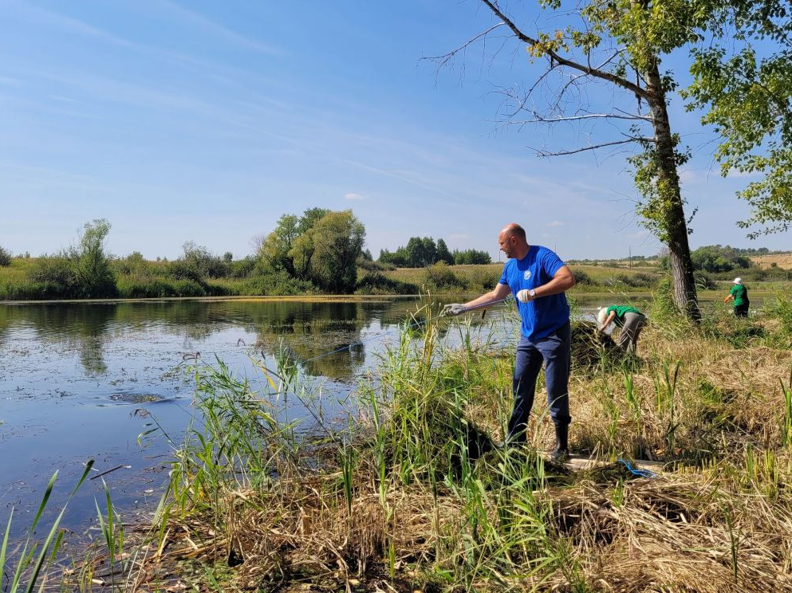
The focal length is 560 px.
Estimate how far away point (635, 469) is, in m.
3.953
